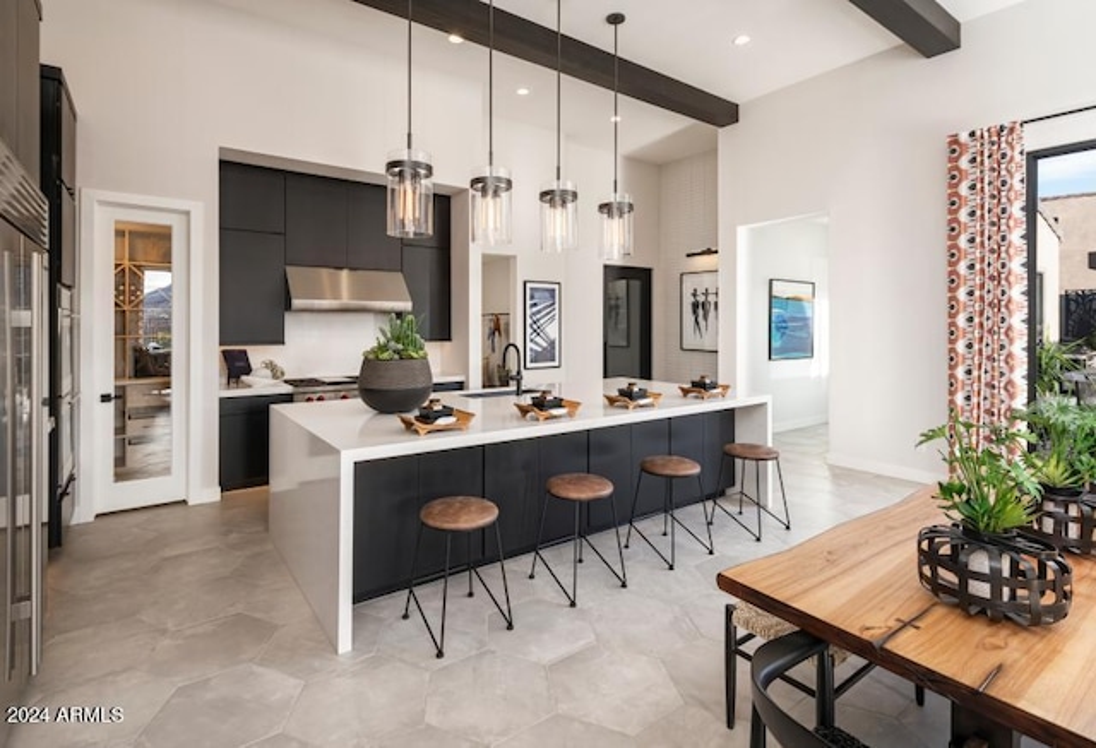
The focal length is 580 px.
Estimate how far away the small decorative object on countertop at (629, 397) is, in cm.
372.7
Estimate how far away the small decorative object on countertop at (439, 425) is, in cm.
280.9
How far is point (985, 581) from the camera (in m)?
1.225
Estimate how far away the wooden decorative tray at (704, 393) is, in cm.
410.2
